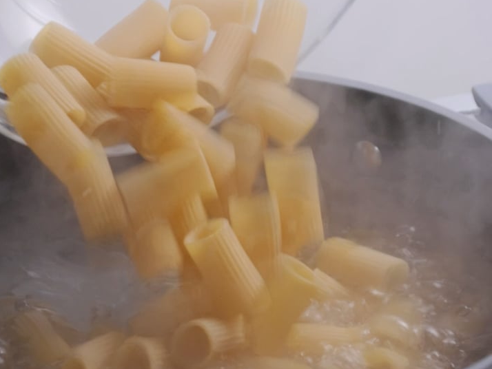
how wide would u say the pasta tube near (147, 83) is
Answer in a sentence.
I'd say 0.020 m.

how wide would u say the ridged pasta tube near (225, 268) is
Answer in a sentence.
I'd say 0.021 m.

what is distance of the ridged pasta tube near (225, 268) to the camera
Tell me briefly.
About 0.513 m.

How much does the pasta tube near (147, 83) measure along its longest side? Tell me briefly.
Around 0.043 m long.

